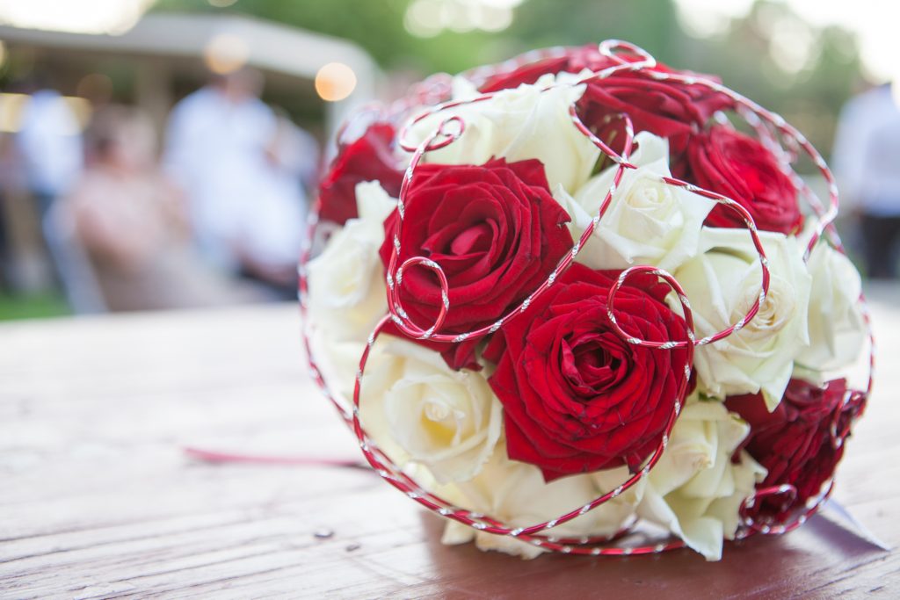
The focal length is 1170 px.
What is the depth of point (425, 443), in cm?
44.9
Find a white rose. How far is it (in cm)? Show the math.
Position in the image: (348, 288)
Opposite edges: (332, 390), (370, 182)
Size in pixels = sqrt((370 - 332)**2 + (390 - 182)**2) = 211 px
Real size ~ 8.7 cm
Distance = focal length * real size / size in pixels = 1170 * 8.7 / 211 = 48.2 cm
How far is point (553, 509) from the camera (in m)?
0.46
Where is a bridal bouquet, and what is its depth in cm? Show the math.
Position in the image: (589, 307)
Opposite edges: (319, 198), (859, 415)
Size in pixels = sqrt((859 - 319)**2 + (415 - 198)**2) = 582 px
Real size ~ 22.4 cm
Distance = focal length * real size / size in pixels = 1170 * 22.4 / 582 = 45.0 cm
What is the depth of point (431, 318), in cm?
43.4
